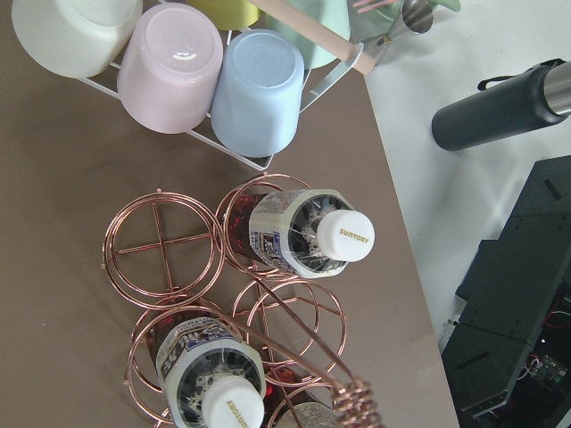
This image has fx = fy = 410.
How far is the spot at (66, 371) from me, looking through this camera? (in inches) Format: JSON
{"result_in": 15.2}
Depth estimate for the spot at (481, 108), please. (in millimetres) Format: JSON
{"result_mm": 547}
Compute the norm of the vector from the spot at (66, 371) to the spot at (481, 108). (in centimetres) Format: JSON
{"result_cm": 56.7}
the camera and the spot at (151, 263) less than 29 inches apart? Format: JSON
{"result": true}
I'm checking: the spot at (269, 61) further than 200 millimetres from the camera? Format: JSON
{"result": true}
